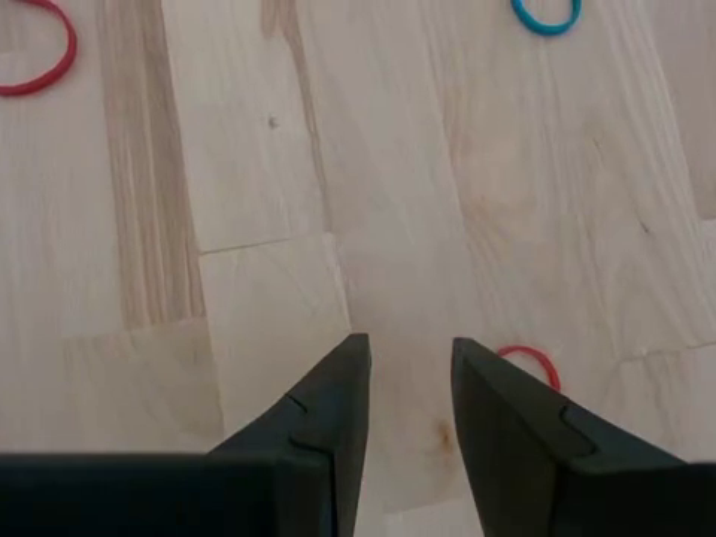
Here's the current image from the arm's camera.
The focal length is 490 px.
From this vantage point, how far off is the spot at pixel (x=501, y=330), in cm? 17.1 centimetres.
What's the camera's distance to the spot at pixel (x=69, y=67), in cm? 16.8 centimetres.
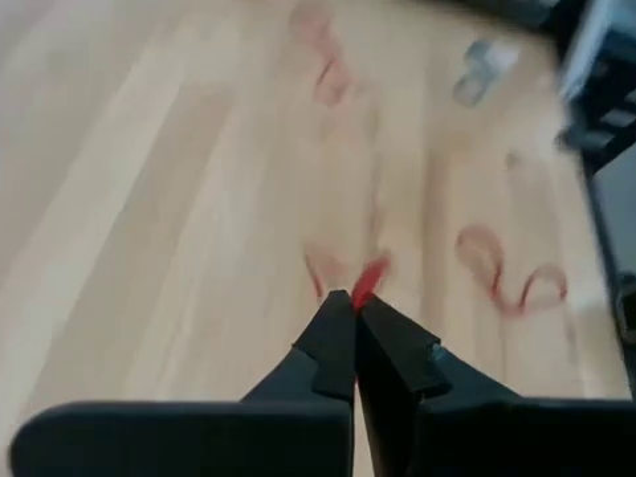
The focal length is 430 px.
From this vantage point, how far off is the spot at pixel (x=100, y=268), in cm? 28.2 centimetres.
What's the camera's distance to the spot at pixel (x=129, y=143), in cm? 34.2 centimetres.
